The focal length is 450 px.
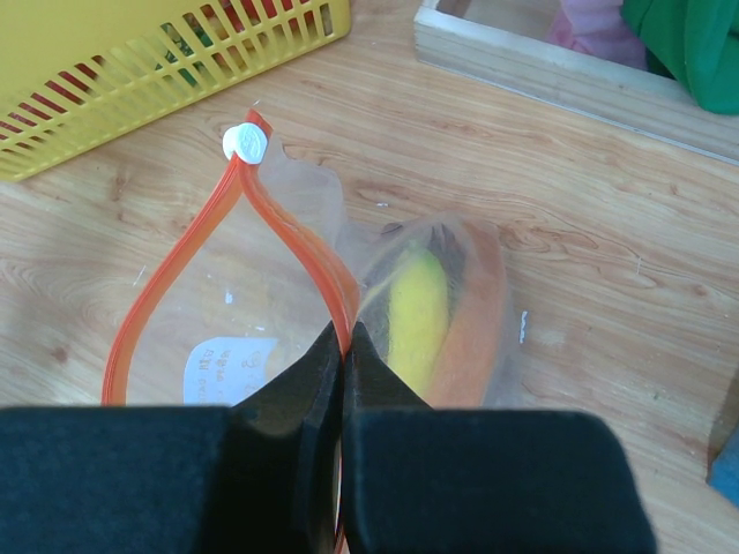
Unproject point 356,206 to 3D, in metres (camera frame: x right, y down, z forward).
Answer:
(-0.009, -0.060, 0.399)

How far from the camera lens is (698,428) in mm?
326

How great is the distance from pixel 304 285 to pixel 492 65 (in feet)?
0.806

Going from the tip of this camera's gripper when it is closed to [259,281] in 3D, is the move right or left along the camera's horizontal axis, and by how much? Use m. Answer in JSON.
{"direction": "left", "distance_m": 0.088}

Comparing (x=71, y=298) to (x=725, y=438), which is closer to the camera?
(x=725, y=438)

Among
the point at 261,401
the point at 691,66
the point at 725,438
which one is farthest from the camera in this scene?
the point at 725,438

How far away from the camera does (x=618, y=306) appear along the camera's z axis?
0.350 m

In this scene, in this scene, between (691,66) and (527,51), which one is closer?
(691,66)

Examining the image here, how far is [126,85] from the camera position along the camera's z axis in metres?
0.378

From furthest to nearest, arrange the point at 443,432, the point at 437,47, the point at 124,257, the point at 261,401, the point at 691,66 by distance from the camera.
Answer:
the point at 124,257
the point at 437,47
the point at 691,66
the point at 261,401
the point at 443,432

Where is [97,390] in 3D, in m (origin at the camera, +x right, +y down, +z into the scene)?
(-0.244, 0.106, 0.404)

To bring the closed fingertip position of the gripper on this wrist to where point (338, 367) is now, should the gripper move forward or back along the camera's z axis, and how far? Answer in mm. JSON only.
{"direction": "back", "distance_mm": 45}

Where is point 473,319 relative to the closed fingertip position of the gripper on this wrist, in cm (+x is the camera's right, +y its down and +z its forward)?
(9.3, 1.6, 21.0)

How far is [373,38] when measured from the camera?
16.81 inches

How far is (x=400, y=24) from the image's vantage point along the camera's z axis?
1.395 ft

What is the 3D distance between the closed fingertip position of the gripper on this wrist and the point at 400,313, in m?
0.209

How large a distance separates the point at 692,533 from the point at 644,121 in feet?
1.012

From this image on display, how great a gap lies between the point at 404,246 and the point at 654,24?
0.741 feet

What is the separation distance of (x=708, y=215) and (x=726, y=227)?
0.053 feet

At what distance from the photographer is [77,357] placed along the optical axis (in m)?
0.413

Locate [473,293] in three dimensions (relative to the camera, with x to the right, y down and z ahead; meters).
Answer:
(0.087, 0.016, 0.363)

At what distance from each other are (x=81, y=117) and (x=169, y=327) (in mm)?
201

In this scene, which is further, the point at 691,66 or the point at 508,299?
the point at 508,299

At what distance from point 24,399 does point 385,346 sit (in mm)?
344

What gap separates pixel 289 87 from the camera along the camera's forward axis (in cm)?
43.1

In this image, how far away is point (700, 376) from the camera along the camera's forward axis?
0.332 meters

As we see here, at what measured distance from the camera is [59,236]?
1.445ft
